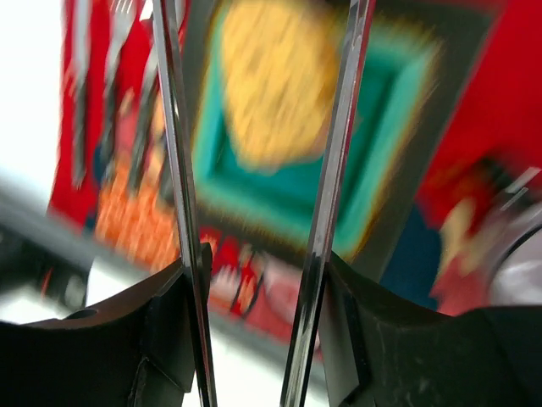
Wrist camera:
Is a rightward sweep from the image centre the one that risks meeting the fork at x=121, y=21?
no
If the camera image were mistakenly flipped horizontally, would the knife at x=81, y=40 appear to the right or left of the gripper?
right
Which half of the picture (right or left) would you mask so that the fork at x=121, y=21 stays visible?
right
